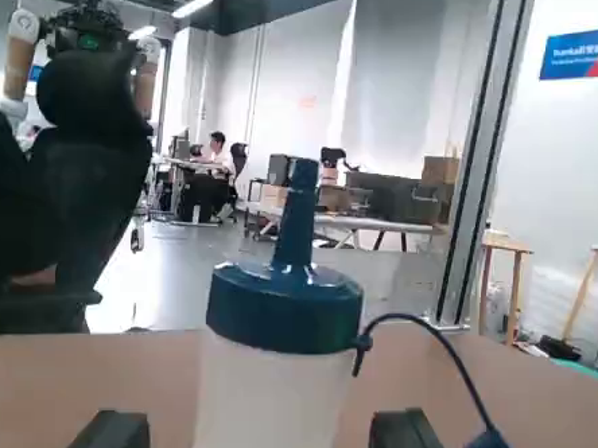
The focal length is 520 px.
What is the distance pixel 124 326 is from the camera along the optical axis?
2.602 metres

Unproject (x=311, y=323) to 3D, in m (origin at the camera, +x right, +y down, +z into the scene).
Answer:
(0.004, 0.031, 0.160)

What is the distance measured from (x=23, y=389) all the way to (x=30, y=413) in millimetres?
41

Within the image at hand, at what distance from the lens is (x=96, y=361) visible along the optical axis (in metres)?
0.462

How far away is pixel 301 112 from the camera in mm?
6269

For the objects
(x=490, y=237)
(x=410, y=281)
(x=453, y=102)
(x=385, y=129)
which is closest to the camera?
(x=490, y=237)

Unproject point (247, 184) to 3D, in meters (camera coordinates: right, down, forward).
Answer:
(-0.657, -0.491, 6.681)

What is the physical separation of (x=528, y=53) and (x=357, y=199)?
197.9 cm

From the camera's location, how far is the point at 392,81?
546.4 centimetres

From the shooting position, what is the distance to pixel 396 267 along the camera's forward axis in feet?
9.229

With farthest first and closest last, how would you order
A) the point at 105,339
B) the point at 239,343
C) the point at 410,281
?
the point at 410,281, the point at 105,339, the point at 239,343

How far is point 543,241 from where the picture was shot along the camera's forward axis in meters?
3.462

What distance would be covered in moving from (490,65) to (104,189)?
0.751m

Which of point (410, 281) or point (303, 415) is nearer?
point (303, 415)

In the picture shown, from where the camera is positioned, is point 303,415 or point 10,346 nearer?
point 303,415

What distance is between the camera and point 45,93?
1.104 m

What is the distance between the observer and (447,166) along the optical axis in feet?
9.860

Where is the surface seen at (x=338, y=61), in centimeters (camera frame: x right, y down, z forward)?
(44.9, -183.2, 598.3)

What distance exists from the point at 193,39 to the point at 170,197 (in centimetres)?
190.6

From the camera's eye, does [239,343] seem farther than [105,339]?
No

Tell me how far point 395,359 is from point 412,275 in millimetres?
2400

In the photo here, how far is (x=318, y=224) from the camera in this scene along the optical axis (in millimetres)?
2253

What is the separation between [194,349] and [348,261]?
2.151m
